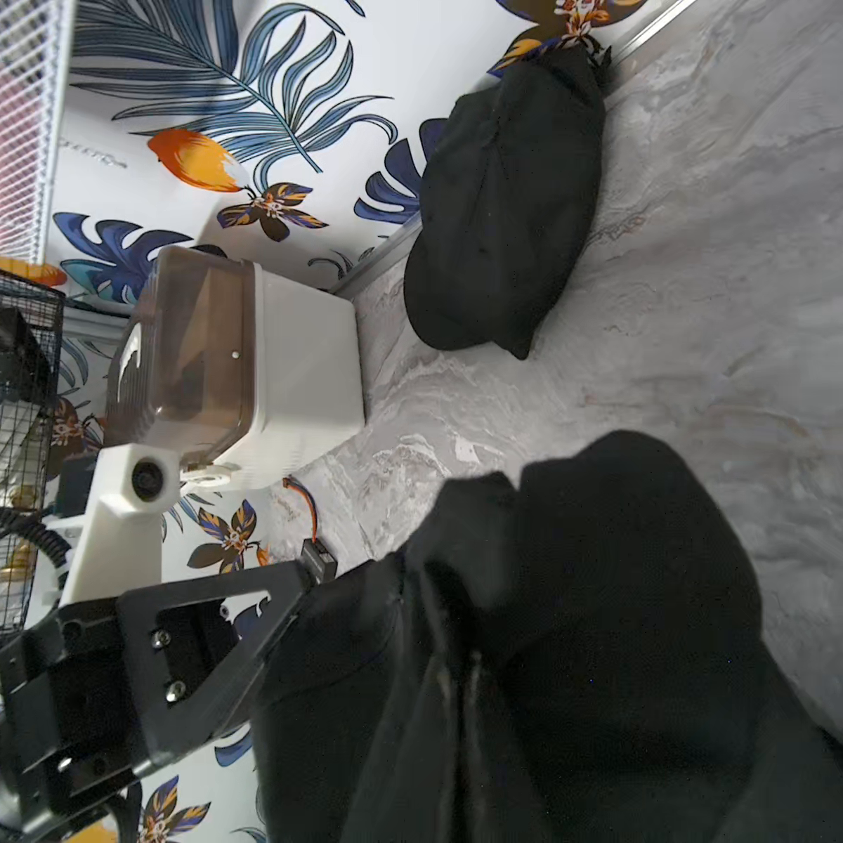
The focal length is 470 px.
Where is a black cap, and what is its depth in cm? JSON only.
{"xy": [515, 165], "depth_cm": 32.0}
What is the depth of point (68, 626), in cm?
21.3
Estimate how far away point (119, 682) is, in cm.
21.8
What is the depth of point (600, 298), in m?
0.346
